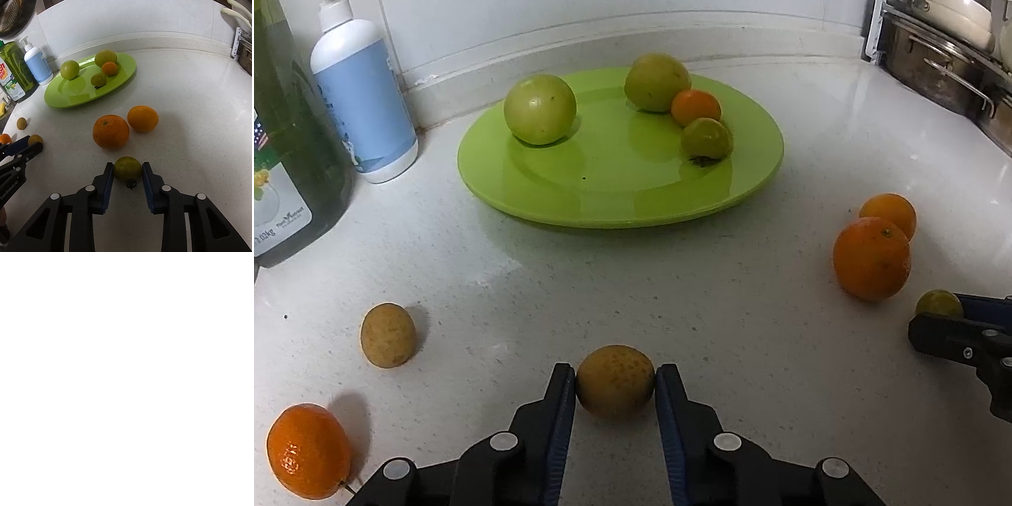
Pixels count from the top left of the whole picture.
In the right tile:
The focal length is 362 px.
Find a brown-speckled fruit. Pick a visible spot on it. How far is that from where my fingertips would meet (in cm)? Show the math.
Where the fingertips would meet: at (613, 376), depth ~ 13.1 cm
Brown-speckled fruit: at (615, 381), depth ~ 10.9 cm
Ahead = object depth - fingertip depth = 10.9 - 13.1 = -2.2 cm
Right of the fingertips ~ 0.0 cm
Down from the fingertips ~ -0.4 cm
Distance = sqrt(ahead**2 + right**2 + down**2) = sqrt((-2.2)**2 + 0.0**2 + (-0.4)**2) = 2.2 cm
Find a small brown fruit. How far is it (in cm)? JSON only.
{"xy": [388, 334], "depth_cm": 13.1}
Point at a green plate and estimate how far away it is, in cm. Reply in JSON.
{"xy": [619, 203], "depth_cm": 18.0}
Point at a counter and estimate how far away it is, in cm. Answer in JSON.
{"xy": [737, 354], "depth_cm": 14.0}
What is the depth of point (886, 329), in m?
0.14
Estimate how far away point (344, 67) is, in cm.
16.2
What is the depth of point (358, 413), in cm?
12.8
